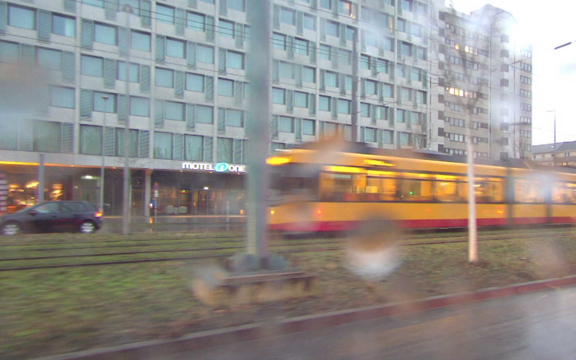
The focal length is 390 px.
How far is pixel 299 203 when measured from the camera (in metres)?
13.4

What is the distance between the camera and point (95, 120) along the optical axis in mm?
33634

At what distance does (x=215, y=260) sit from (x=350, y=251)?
336 cm

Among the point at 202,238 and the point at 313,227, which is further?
the point at 313,227

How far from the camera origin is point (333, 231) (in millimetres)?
14960

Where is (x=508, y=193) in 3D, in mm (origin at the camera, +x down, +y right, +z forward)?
(666, 10899, 18588)

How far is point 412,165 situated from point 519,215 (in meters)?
7.76

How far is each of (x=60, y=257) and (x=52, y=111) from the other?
28530 mm

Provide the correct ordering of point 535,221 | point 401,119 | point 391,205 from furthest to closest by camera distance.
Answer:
point 401,119
point 535,221
point 391,205

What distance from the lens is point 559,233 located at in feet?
46.7

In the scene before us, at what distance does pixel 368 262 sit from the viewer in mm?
8402

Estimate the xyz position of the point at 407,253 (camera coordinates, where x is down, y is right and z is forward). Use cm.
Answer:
(179, 305, 964)

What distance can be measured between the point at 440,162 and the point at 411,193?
2324 mm

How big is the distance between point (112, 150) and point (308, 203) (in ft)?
86.4

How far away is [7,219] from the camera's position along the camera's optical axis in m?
15.2

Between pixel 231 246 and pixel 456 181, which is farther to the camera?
pixel 231 246

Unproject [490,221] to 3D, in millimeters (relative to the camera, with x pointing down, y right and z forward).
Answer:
(1900, 9596, 17825)

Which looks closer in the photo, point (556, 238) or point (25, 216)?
point (556, 238)

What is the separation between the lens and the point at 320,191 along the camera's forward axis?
14713mm

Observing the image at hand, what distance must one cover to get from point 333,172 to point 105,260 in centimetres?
809

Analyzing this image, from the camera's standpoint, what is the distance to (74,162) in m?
33.0

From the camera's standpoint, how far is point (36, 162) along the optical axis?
30.5 metres

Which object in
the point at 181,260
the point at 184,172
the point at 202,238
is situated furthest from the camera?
the point at 184,172
